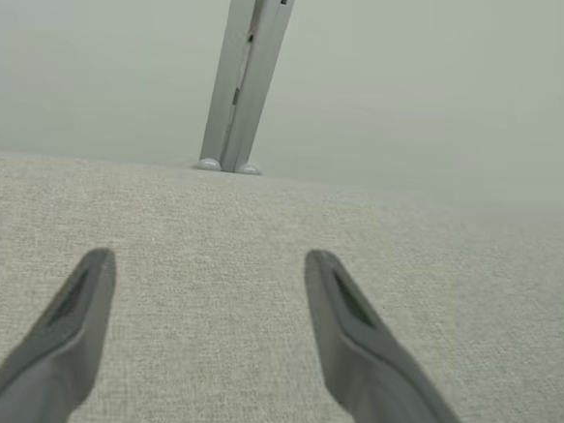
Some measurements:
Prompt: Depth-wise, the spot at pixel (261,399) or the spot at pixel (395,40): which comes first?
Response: The spot at pixel (261,399).

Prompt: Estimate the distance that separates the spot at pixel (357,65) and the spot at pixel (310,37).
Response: 85 mm.

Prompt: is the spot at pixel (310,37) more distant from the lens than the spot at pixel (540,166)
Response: No.

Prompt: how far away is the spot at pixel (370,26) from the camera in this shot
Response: 675 mm.

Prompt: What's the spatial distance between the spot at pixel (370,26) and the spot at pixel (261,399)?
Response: 591 mm.

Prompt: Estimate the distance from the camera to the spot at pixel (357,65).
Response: 697 mm.

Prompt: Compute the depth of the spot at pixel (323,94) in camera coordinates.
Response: 705 mm.

